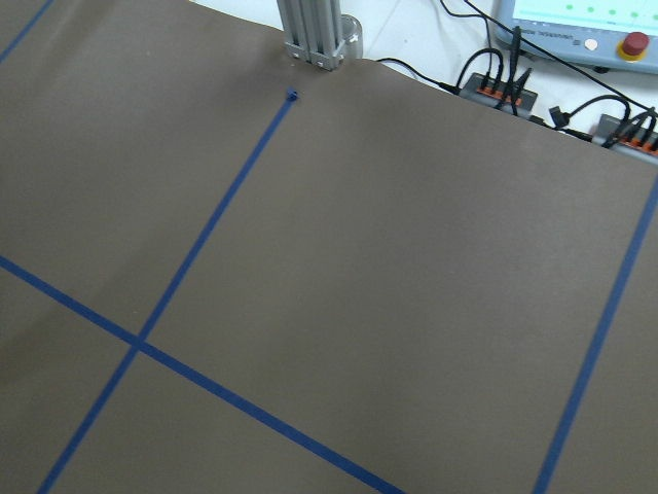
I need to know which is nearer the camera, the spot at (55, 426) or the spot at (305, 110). The spot at (55, 426)
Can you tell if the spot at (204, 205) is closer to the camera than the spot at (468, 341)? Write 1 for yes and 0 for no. 0
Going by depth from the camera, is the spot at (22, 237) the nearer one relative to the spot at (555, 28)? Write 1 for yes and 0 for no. 1
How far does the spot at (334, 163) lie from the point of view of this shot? 527 mm
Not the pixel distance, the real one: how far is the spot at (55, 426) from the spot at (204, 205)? 263 mm
